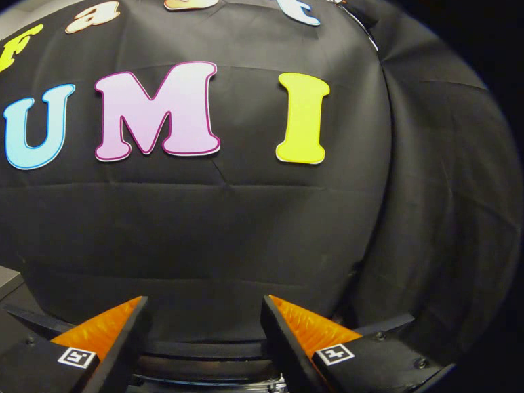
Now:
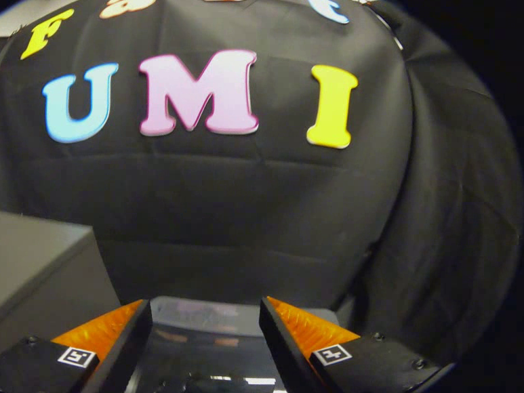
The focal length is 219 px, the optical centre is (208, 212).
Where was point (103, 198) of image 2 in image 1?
[62, 231]
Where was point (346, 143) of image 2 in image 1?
[320, 159]
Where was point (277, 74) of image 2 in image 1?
[241, 86]
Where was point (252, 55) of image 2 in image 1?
[212, 67]
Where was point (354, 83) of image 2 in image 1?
[325, 90]
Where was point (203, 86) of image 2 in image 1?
[159, 104]
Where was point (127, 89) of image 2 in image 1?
[84, 110]
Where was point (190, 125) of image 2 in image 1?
[146, 148]
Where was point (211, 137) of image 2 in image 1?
[170, 161]
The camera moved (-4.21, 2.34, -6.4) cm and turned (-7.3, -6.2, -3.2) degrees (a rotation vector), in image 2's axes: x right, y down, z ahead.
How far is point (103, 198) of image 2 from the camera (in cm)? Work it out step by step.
Match in image 1: (62, 231)
Lens distortion: too large to triangulate
Depth by eye ≈ 74.8 cm
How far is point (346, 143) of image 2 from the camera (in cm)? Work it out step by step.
Match in image 1: (320, 159)
Lens distortion: too large to triangulate
Depth by eye ≈ 56.1 cm
